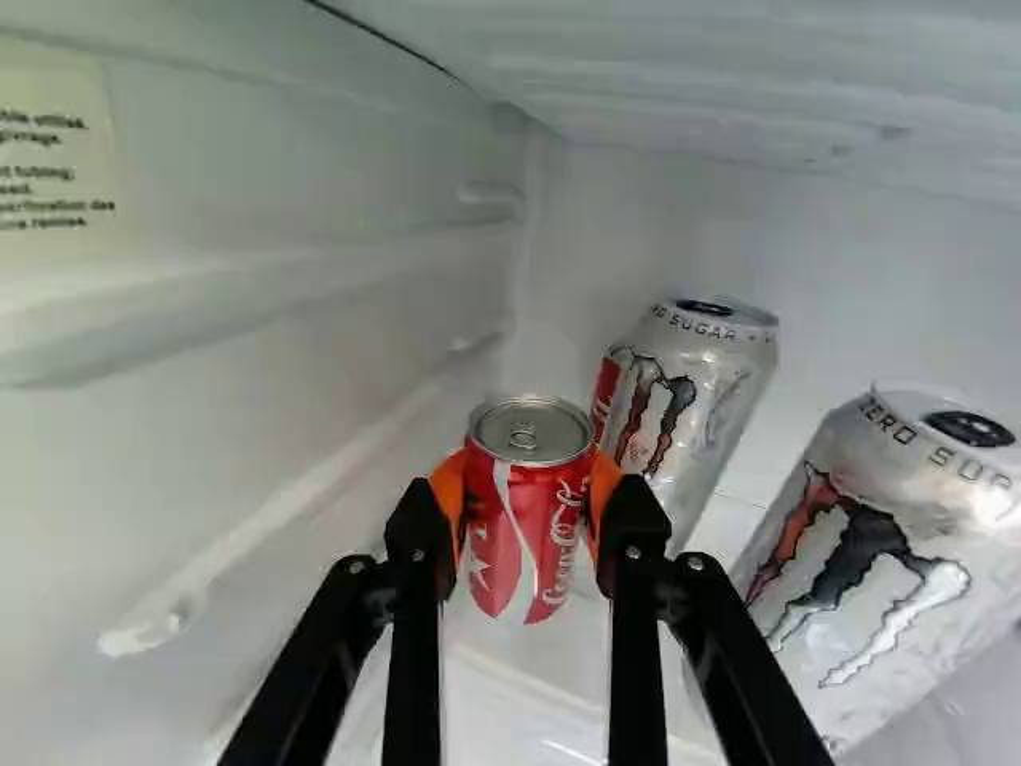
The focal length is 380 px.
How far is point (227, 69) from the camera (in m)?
0.085
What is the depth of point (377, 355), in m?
0.168
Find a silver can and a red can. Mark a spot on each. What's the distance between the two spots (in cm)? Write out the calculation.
Silver can: pixel (878, 573), depth ≈ 9.2 cm
Red can: pixel (527, 442), depth ≈ 15.2 cm
Difference in the image plane ≈ 9.0 cm
Depth difference = 15.2 − 9.2 = 6.0 cm
Distance = √(difference in the image plane² + depth difference²) = √(9.0² + 6.0²) = 10.8 cm
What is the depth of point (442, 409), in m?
0.243
